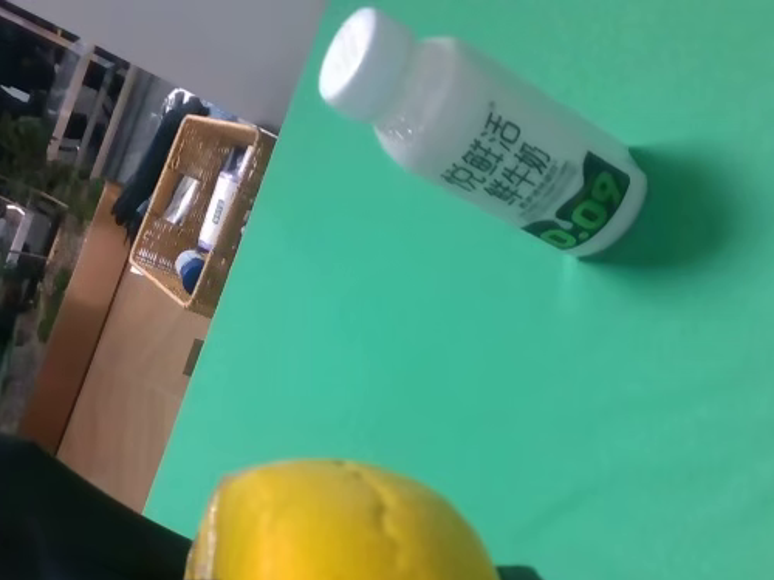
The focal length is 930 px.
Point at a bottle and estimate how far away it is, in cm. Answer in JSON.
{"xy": [457, 119], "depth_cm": 36.4}
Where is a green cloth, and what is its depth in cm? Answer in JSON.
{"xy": [618, 416], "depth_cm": 38.9}
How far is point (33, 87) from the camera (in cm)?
379.2
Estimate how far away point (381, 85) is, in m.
0.357
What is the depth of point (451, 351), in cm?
49.9
